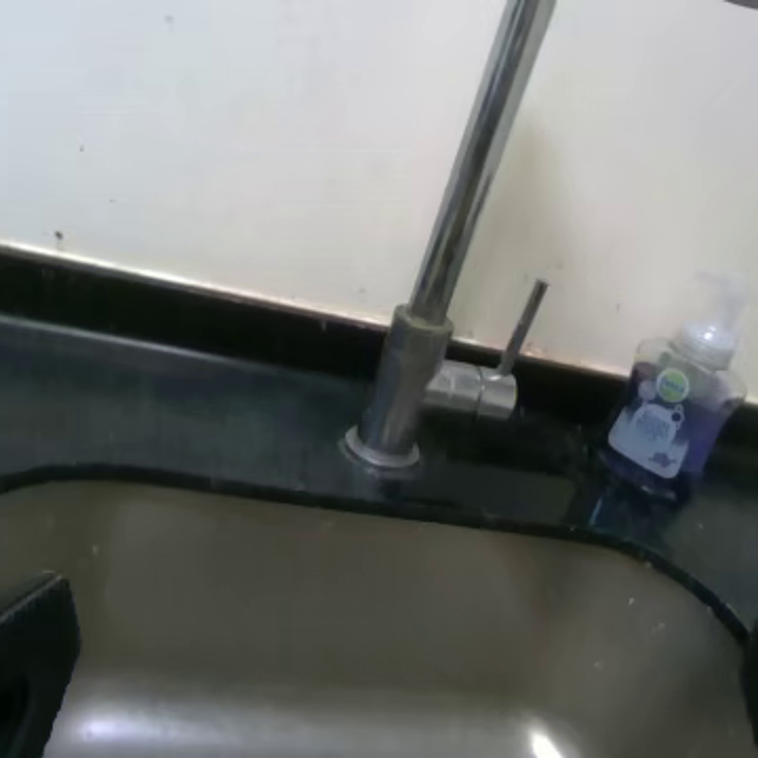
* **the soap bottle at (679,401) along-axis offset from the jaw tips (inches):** 14
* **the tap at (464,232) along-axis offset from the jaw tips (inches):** 12
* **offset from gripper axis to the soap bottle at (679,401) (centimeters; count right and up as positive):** +18, -16
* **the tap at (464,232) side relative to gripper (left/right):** right
